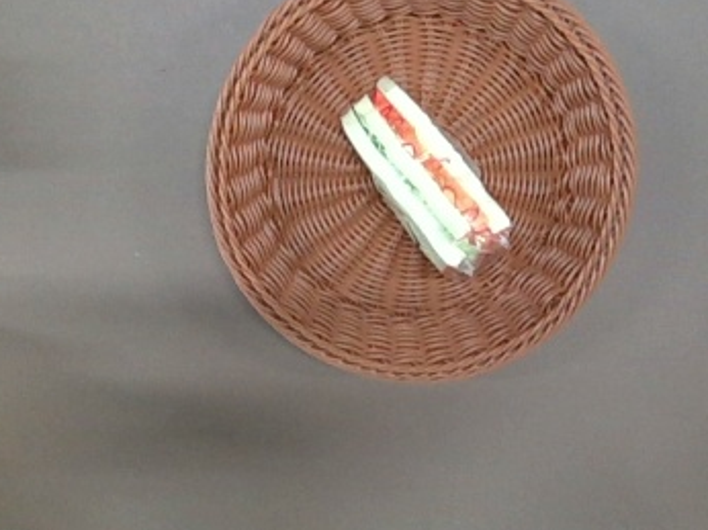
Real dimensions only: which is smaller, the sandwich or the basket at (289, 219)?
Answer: sandwich
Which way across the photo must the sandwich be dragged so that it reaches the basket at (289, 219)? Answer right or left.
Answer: left
